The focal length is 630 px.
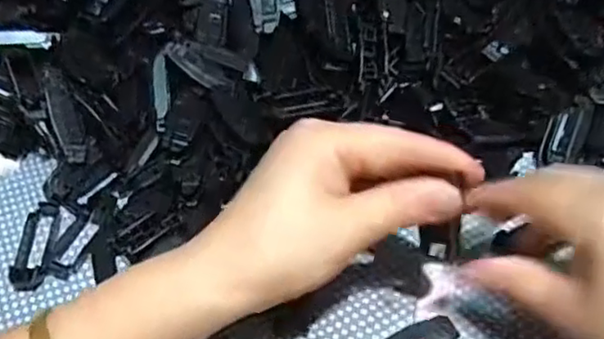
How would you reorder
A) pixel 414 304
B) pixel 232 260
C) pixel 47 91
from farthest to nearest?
pixel 47 91, pixel 414 304, pixel 232 260

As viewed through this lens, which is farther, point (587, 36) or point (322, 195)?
point (587, 36)

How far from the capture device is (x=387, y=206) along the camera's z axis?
0.254 m

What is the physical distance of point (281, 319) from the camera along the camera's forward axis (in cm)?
32.7

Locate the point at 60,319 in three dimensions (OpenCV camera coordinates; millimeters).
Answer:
(-96, 60, 244)

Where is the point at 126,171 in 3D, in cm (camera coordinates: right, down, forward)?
(-10.5, 0.2, 37.7)

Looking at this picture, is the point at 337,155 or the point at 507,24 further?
the point at 507,24

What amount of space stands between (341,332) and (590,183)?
0.446 ft

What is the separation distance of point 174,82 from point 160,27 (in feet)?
0.146

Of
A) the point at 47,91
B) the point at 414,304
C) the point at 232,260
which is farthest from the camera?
the point at 47,91

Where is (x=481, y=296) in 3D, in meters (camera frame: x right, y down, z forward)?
(0.094, 0.067, 0.333)

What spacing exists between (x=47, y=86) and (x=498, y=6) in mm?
269

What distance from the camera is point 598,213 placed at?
0.254 m

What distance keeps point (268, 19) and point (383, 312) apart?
0.593 feet

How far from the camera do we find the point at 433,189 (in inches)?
10.03

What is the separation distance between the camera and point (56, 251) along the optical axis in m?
0.347

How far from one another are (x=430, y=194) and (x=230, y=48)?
0.183 metres

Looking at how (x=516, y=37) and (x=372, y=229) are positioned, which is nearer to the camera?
(x=372, y=229)

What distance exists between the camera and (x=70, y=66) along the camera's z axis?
381mm

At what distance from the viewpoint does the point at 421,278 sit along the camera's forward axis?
34.0 centimetres

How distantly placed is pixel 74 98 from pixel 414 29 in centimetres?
20.4

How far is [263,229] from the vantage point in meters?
0.246

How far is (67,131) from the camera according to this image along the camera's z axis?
0.371 m
